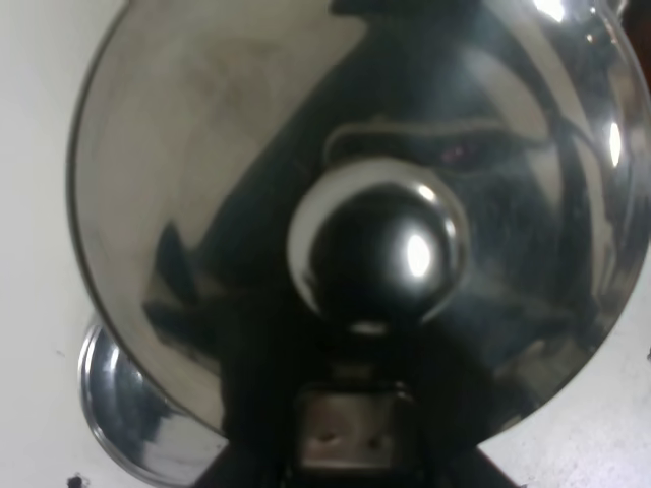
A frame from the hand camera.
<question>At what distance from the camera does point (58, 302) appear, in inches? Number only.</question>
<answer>11.9</answer>
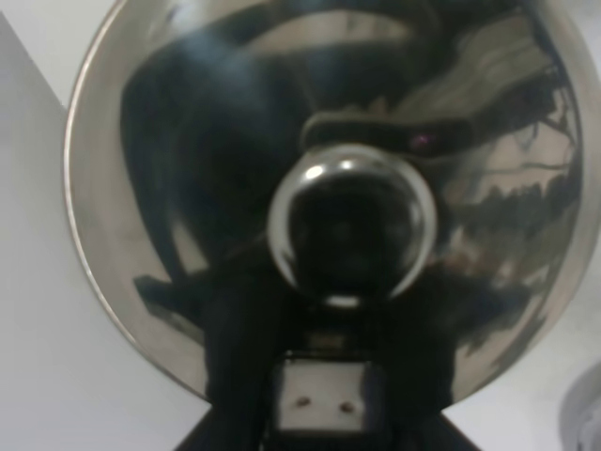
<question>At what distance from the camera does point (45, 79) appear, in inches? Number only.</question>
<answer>11.6</answer>
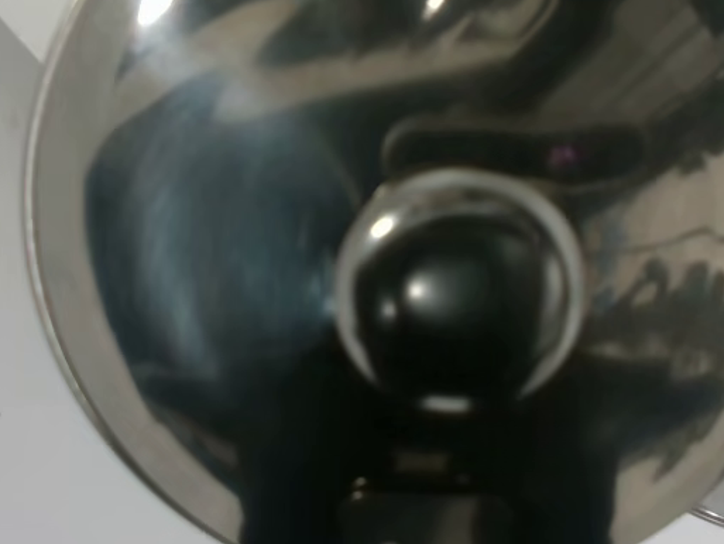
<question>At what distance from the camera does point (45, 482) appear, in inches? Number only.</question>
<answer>17.8</answer>
